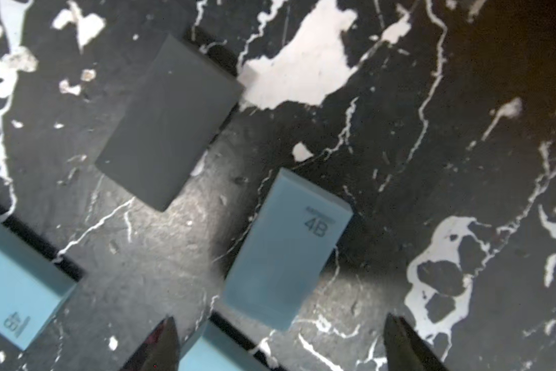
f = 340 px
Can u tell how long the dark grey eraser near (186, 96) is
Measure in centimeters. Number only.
4
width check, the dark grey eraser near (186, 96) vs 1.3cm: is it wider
yes
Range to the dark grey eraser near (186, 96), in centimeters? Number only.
10
